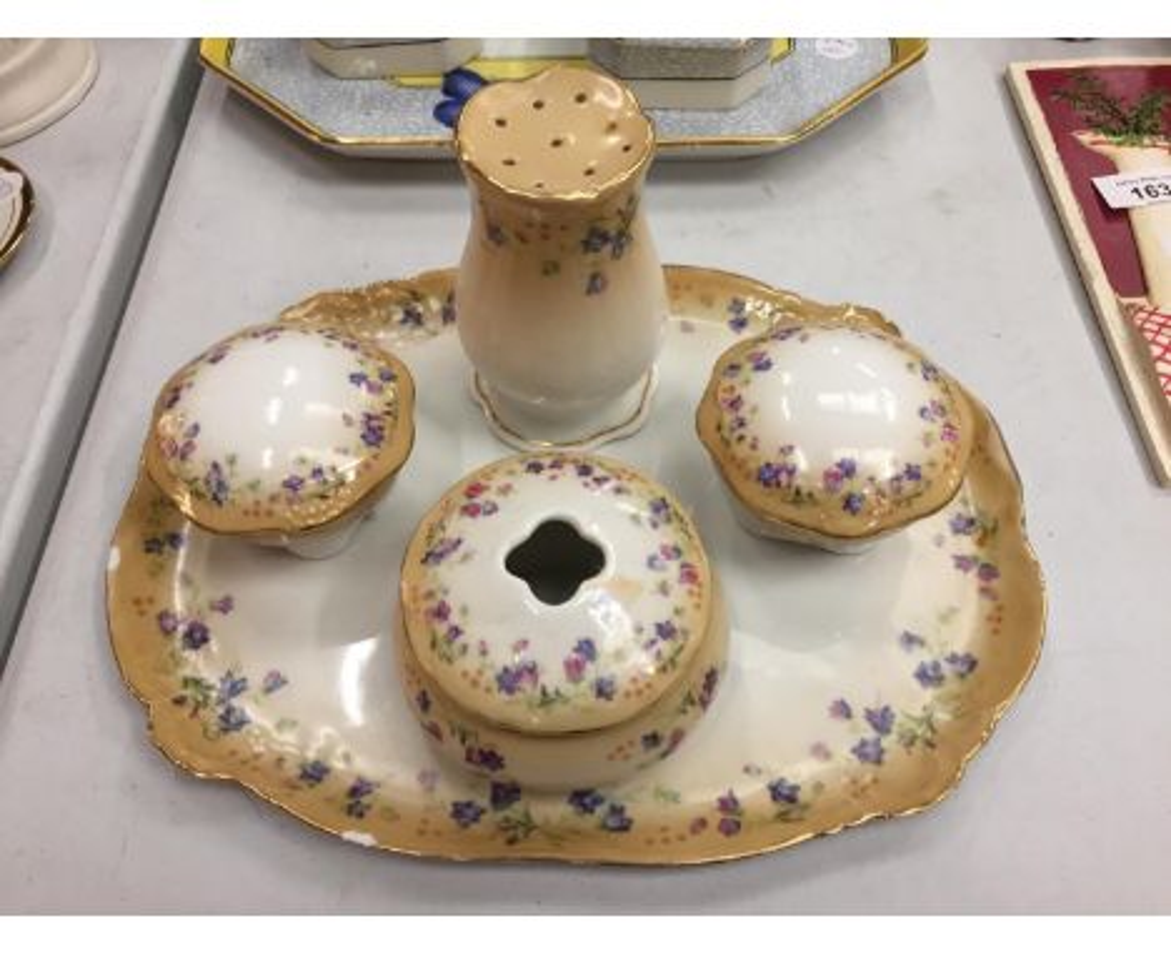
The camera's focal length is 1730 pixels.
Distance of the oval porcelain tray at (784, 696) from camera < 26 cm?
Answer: No.
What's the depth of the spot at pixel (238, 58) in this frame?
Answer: Roughly 73.7 cm.
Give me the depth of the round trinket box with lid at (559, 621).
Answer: Roughly 48.9 cm.
